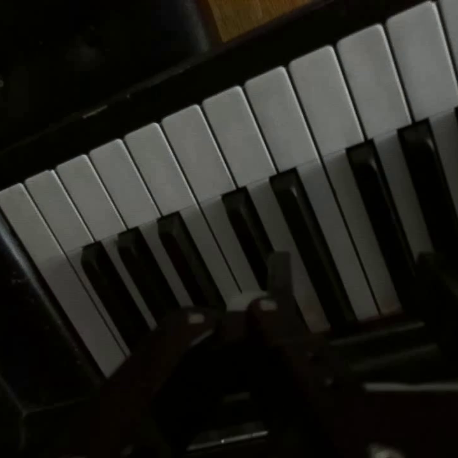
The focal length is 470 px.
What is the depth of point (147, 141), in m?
0.249
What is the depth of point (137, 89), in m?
0.260
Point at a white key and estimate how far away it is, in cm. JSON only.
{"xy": [272, 97], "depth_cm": 23.0}
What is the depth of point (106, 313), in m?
0.296
